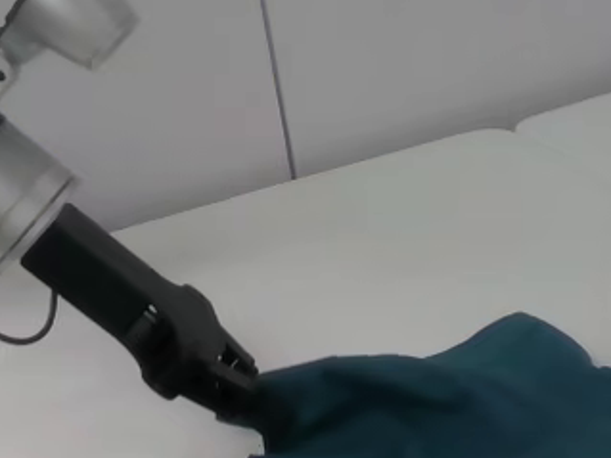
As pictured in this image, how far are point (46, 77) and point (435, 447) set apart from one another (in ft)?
1.31

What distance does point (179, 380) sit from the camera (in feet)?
1.81

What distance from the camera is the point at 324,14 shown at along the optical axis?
2.749ft

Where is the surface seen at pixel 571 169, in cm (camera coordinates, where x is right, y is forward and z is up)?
(18.9, 81.4, 4.2)

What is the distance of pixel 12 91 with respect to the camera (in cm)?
79.5

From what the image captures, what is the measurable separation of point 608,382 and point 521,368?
4.4 cm

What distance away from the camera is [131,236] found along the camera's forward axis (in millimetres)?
832

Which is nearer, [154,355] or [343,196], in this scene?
[154,355]

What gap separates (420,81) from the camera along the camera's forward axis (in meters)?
0.89

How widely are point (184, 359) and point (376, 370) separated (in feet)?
0.32

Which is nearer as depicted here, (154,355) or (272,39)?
(154,355)

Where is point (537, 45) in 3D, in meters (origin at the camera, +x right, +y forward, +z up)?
(0.183, 0.906, 0.146)

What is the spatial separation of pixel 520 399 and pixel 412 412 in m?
0.05

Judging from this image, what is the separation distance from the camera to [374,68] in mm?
870

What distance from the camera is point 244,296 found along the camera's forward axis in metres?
0.73

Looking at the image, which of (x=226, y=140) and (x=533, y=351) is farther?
(x=226, y=140)

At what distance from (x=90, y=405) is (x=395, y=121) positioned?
1.186 ft

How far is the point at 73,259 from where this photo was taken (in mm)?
520

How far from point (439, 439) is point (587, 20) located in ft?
1.55

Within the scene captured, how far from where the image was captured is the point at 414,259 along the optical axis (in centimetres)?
73.1

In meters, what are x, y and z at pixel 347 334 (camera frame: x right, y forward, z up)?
(0.024, 0.665, -0.060)
